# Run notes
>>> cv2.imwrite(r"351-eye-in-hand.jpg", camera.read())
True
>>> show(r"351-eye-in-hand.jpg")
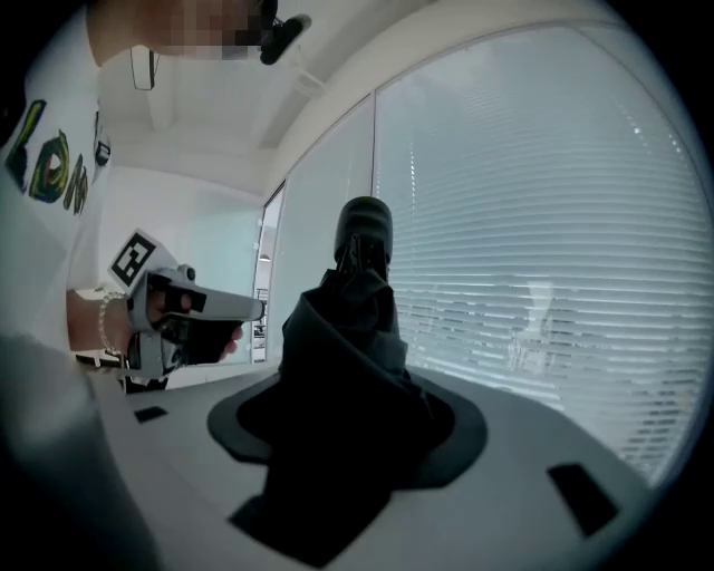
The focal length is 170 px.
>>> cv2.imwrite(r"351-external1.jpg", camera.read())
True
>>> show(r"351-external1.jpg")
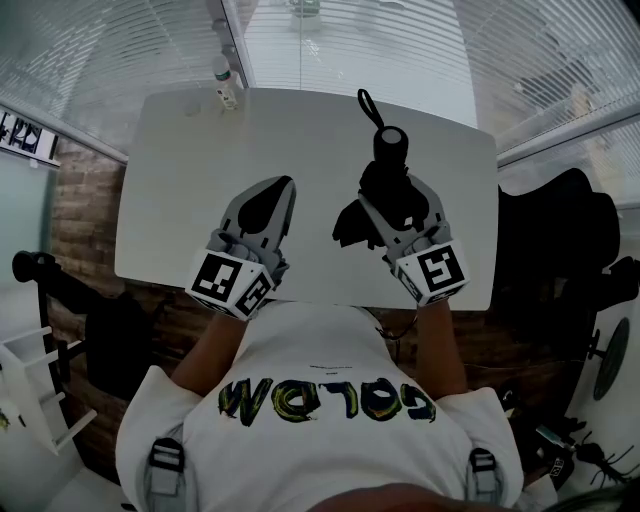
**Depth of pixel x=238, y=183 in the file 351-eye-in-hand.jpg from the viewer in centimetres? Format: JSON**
{"answer_cm": 193.5}

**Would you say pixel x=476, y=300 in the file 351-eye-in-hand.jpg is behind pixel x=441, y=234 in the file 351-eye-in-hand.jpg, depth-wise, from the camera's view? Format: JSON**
{"answer": false}

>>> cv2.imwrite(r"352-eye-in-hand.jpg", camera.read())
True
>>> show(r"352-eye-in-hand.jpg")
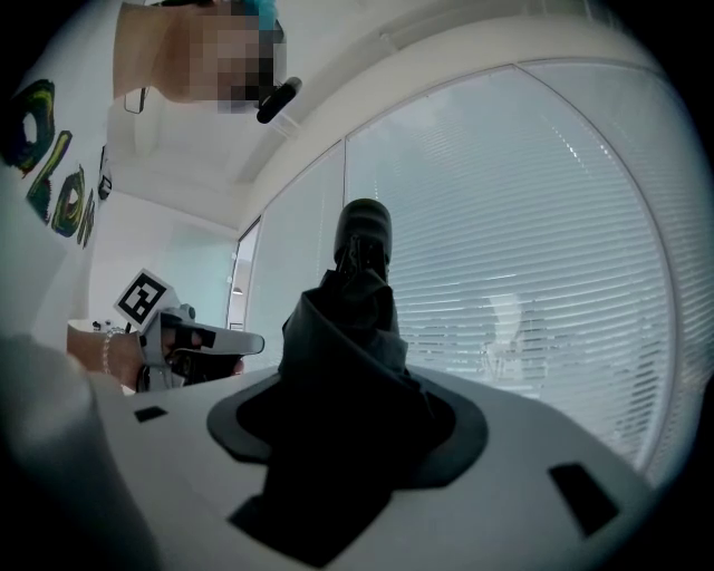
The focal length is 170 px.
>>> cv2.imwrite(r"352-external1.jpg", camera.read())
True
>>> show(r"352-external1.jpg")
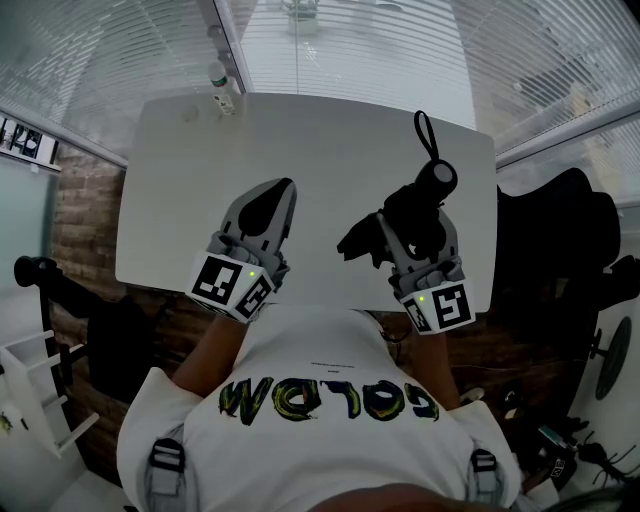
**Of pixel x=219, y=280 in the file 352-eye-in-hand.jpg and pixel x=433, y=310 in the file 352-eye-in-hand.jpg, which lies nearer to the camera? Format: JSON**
{"answer": "pixel x=433, y=310 in the file 352-eye-in-hand.jpg"}

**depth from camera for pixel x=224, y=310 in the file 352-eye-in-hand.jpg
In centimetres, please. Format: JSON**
{"answer_cm": 191.6}

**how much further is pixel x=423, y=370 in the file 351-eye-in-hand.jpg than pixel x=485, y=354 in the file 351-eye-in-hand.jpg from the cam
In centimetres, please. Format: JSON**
{"answer_cm": 10.9}

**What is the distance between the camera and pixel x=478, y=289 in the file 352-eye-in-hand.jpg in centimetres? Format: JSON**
{"answer_cm": 38.5}

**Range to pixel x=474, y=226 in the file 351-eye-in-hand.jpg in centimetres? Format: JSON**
{"answer_cm": 36.5}

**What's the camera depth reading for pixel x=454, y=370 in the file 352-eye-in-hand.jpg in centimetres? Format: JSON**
{"answer_cm": 38.3}

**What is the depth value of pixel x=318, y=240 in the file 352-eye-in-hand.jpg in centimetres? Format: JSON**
{"answer_cm": 84.4}

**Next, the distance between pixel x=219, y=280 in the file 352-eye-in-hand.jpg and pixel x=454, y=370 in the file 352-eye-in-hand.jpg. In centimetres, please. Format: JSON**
{"answer_cm": 262.2}

